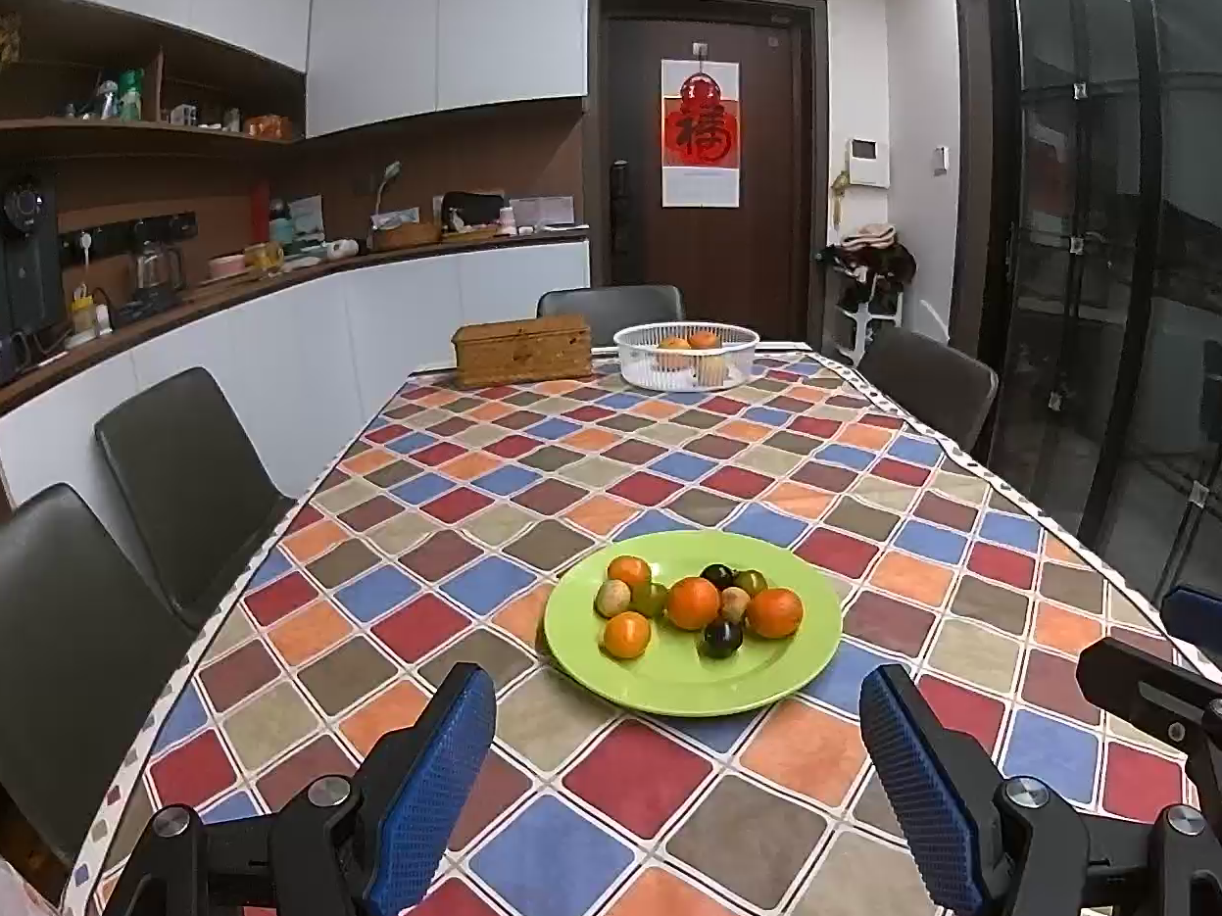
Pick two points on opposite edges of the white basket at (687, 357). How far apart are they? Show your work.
Real span: about 24.0 cm
Edges: (616, 356), (755, 356)
Span in the image = 755 - 616 = 139 px
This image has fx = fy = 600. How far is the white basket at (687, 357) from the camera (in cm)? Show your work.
Distance = focal length * real span / span in the image = 600 * 24.0 / 139 = 103.6 cm
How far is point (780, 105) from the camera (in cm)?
214.6
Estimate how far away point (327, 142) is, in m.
1.62
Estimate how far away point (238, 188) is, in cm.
152.5
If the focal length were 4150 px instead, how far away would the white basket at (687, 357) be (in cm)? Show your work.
Distance = focal length * real span / span in the image = 4150 * 24.0 / 139 = 716.5 cm
